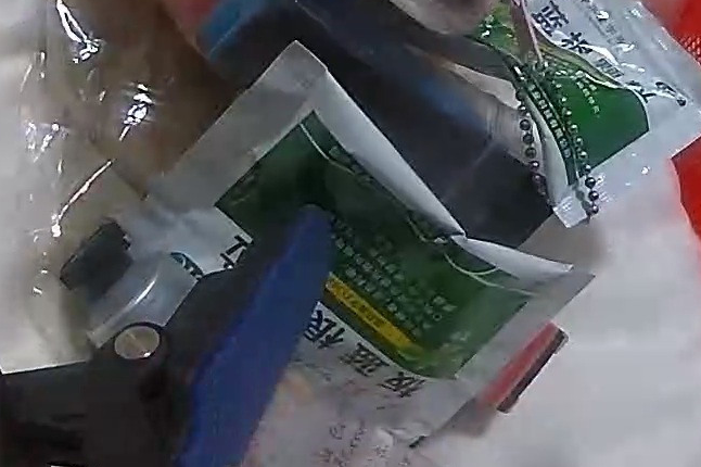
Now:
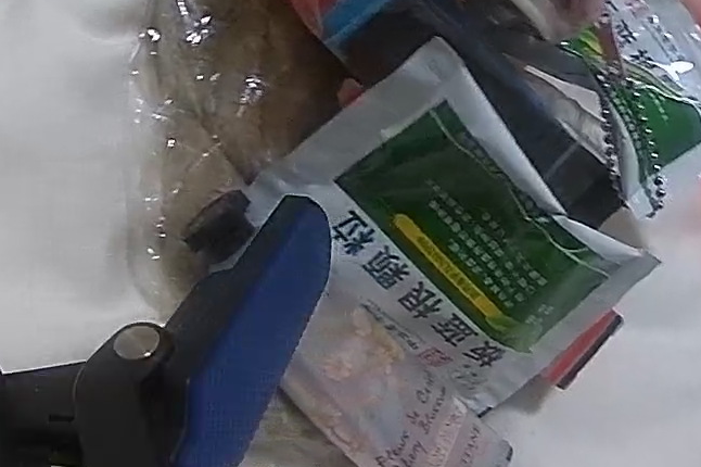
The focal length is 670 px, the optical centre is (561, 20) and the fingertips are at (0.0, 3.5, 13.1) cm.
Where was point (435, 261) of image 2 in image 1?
[332, 288]
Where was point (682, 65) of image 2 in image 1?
[622, 47]
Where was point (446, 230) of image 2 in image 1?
[339, 254]
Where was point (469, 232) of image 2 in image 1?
[364, 256]
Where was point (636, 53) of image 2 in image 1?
[569, 37]
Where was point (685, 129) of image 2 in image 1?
[621, 121]
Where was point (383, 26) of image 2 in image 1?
[257, 32]
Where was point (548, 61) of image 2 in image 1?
[461, 54]
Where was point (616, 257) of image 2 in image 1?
[538, 276]
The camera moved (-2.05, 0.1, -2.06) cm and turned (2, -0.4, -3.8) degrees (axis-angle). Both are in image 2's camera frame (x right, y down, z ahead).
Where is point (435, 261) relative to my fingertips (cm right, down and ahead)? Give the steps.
Same point in image 1: (332, 288)
Lens distortion: too large to triangulate
Depth ≈ 14.0 cm
Right of the camera ≈ -2.8 cm
Down from the camera ≈ 5.3 cm
From the fingertips = (right, down, depth) - fingertips = (-2.8, 5.3, 14.0) - (0.0, 3.5, 13.1) = (-2.8, 1.8, 0.9) cm
If I closed now, would that point be between the fingertips? no
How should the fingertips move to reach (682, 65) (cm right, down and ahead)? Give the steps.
Same point in image 1: (622, 47)
Lens distortion: small
Without the rotation = (622, 47) rotated by (-2, 0.4, 3.8) degrees = (624, 75)
Parallax in x = 624 - 682 = -58 px
Pixels from centre = 624 - 561 = 63 px
Depth = (focal length × move right - pixels from centre × move ahead) / parallax = (670 × (-2.05) - 63 × (-2.06)) / (-58) = (-1373.5 - (-129.78)) / (-58) = -1243.72 / (-58) = 21.4 cm
Right of the camera = (x - centre x) × depth / focal length = (682 - 561) × 21.4 / 670 = 3.9 cm
Down from the camera = (y - centre y) × depth / focal length = (65 - 20) × 21.4 / 670 = 1.4 cm
From the fingertips = (right, down, depth) - fingertips = (3.9, 1.4, 21.4) - (0.0, 3.5, 13.1) = (3.9, -2.1, 8.3) cm
If I closed now, would that point be between the fingertips? no
